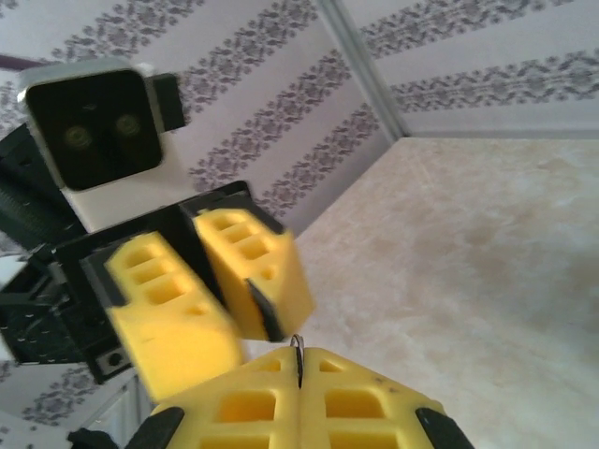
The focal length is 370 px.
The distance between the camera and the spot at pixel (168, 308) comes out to 10.6 centimetres.
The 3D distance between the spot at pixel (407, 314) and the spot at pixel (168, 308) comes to 39.9 centimetres.
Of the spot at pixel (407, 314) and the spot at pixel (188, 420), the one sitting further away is the spot at pixel (407, 314).
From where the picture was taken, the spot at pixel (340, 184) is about 83.4 centimetres away.
